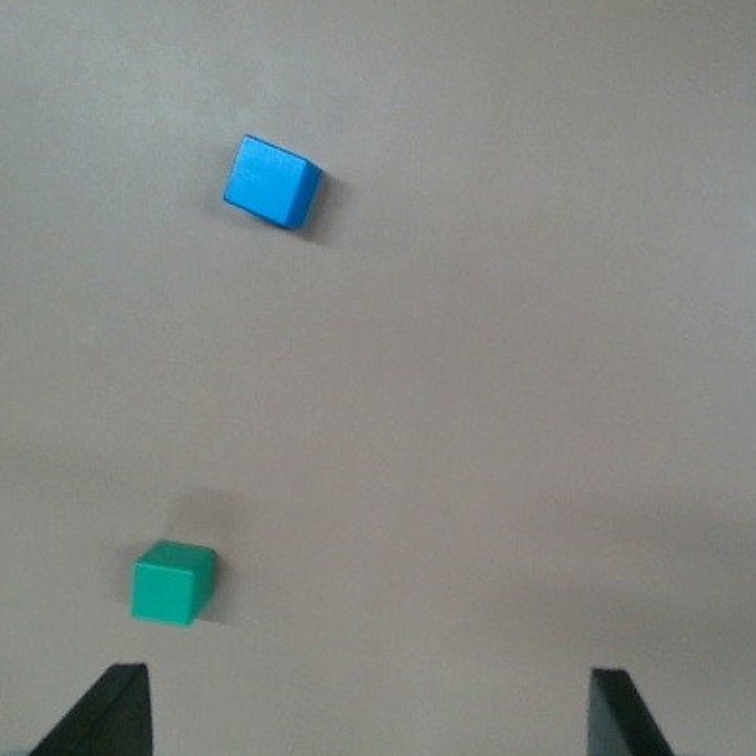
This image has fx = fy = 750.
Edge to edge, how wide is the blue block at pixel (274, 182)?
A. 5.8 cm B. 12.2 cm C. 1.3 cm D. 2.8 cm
A
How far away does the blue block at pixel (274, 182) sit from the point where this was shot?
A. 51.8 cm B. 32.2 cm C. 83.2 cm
A
